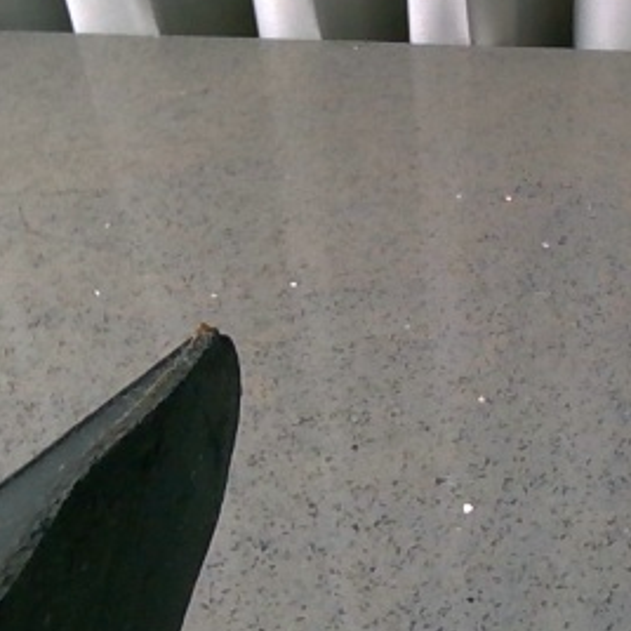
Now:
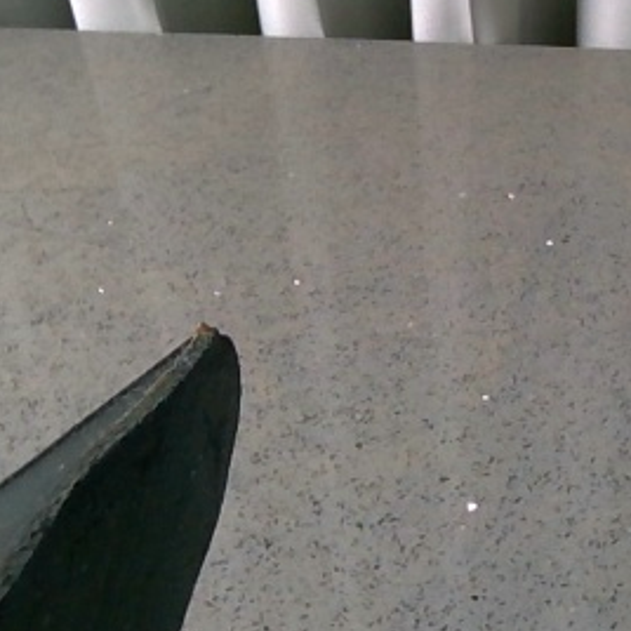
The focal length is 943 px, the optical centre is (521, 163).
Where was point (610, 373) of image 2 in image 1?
[607, 374]
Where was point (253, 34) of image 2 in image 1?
[250, 36]
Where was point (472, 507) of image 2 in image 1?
[467, 508]
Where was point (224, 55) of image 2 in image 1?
[221, 57]
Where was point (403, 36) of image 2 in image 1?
[401, 38]
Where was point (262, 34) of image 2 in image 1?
[259, 36]
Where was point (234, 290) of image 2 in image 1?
[230, 293]
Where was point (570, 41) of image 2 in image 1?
[568, 42]
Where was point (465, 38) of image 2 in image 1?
[462, 40]
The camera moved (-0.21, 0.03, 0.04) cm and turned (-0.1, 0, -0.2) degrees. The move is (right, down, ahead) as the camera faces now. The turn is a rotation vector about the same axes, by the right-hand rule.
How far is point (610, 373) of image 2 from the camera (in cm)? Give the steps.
In image 1: (607, 374)
Lens distortion: small
Without the rotation = (607, 374) rotated by (0.1, 0, 0.2) degrees = (606, 373)
Shift in x = 606 - 610 = -4 px, too small to triangulate
Depth ≈ 43.7 cm
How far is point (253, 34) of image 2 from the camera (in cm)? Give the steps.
In image 1: (250, 36)
Lens distortion: small
Without the rotation = (250, 36) rotated by (0.1, 0, 0.2) degrees = (250, 33)
Shift in x = 250 - 253 = -3 px, too small to triangulate
Depth ≈ 79.2 cm
